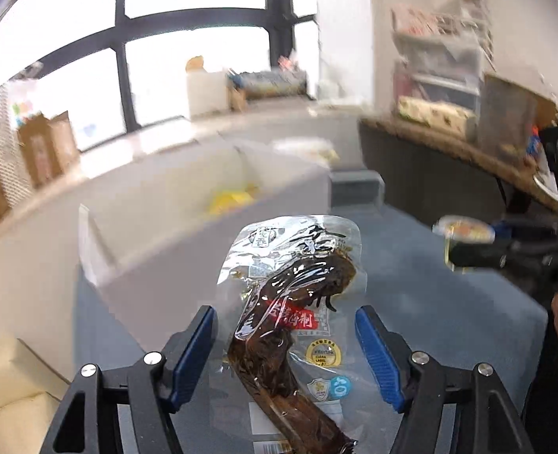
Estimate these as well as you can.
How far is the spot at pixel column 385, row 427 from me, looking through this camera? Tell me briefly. I'd say 0.138 m.
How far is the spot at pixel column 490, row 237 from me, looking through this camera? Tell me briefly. I'd say 0.134 m.
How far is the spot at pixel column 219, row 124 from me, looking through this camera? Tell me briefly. I'd say 0.602 m.
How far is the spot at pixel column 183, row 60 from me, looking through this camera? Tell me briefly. I'd say 0.736 m.
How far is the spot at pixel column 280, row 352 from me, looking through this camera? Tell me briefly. I'd say 0.097 m.
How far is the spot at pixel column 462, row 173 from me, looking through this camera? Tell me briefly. I'd say 0.794 m.
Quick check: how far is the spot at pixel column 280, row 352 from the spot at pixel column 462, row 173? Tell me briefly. Just about 1.083 m.
